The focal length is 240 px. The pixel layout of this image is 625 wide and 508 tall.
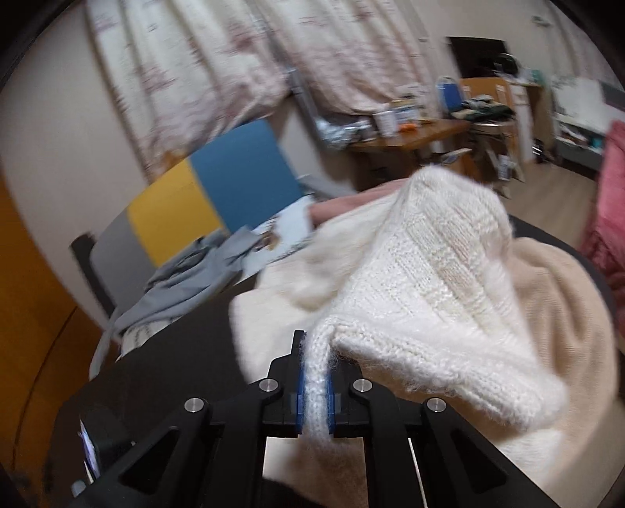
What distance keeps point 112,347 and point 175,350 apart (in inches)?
32.75

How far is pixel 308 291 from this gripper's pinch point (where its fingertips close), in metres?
0.234

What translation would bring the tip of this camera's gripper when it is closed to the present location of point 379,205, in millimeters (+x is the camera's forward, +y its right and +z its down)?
(239, 108, -145)

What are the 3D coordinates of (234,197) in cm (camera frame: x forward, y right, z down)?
(95.3, -33.0, -31.7)

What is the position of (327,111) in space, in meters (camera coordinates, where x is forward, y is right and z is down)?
(1.049, 0.080, -0.842)

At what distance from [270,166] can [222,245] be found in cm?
39.8

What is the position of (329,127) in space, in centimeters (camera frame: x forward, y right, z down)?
(109.8, 9.1, -75.9)

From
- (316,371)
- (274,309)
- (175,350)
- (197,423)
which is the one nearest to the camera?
(197,423)

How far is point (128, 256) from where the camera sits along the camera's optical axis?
0.903m

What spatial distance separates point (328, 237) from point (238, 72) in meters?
1.036

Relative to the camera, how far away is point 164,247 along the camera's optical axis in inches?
36.74

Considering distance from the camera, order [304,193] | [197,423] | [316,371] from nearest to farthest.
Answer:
[197,423]
[316,371]
[304,193]

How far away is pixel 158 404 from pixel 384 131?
1333 mm

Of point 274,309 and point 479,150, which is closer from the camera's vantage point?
point 274,309

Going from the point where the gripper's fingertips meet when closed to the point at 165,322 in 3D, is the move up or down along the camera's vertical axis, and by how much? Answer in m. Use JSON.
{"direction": "down", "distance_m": 0.150}

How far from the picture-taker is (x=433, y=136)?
0.845 meters

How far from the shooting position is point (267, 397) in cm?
6.8

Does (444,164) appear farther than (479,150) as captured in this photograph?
No

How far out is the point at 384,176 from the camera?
1260 millimetres

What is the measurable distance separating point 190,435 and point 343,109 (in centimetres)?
131.0

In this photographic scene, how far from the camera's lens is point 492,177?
1.205 m

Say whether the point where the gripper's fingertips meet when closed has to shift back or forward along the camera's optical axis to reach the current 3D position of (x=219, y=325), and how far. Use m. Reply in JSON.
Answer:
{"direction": "forward", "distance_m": 0.324}

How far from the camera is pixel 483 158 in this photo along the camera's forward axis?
117.9cm

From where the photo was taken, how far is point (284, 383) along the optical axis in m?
0.078

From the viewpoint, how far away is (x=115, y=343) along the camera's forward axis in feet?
2.808

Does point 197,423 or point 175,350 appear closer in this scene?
point 197,423

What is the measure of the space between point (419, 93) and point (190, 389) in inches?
59.08
